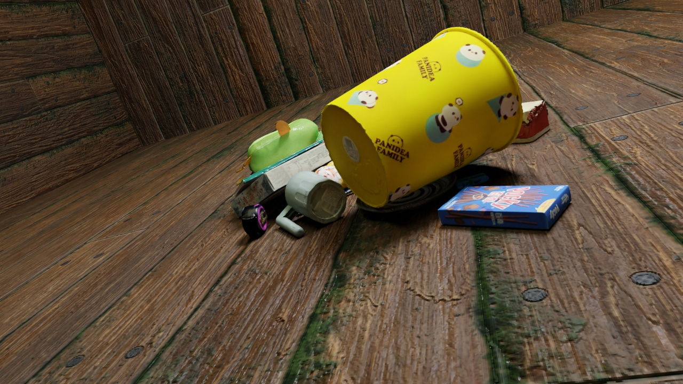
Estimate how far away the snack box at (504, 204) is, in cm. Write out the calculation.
Edge pixels: (439, 207), (567, 207)
Real span ≈ 17.6 cm
Span in pixels = 567 - 439 = 128 px
Focal length ≈ 490 px
Depth = focal length × real span / span in pixels = 490 × 17.6 / 128 = 67.4 cm
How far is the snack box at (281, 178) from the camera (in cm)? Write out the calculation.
Edge pixels: (231, 207), (326, 148)
Real span ≈ 23.8 cm
Span in pixels = √((326 - 231)² + (207 - 148)²) = 112 px
Depth = focal length × real span / span in pixels = 490 × 23.8 / 112 = 104.1 cm
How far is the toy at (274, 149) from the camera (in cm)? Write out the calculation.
Edge pixels: (236, 171), (317, 127)
Real span ≈ 22.1 cm
Span in pixels = √((317 - 236)² + (171 - 127)²) = 92 px
Depth = focal length × real span / span in pixels = 490 × 22.1 / 92 = 117.7 cm
